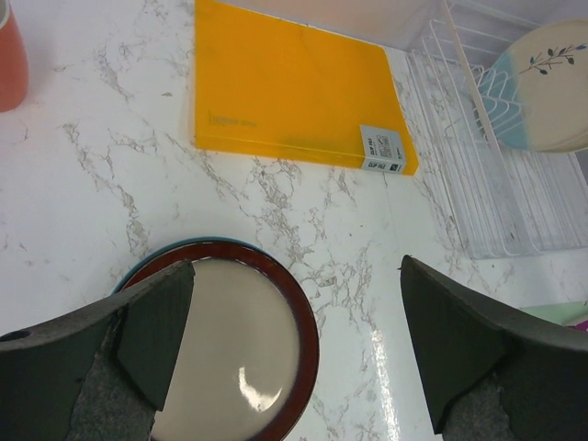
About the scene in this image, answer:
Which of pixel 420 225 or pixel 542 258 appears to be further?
pixel 542 258

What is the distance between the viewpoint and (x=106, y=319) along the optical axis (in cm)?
8.5

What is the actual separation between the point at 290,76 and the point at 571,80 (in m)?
0.427

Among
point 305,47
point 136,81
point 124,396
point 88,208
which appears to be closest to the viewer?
point 124,396

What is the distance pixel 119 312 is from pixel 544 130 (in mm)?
659

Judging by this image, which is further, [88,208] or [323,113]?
[323,113]

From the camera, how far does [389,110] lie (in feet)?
1.810

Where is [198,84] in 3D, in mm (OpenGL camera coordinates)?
(-121, 165, -433)

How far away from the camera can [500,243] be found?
56.9 centimetres

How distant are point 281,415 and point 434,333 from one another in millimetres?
276

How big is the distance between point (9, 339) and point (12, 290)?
1.000ft

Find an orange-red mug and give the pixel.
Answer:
(9, 55)

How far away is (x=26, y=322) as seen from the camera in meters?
0.304

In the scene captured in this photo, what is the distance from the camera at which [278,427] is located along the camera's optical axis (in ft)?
1.075

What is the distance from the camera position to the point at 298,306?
1.233ft

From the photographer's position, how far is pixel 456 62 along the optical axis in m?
0.680

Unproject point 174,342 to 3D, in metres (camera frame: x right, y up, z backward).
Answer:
(-0.044, -0.042, -0.126)

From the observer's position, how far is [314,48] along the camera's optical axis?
545 mm
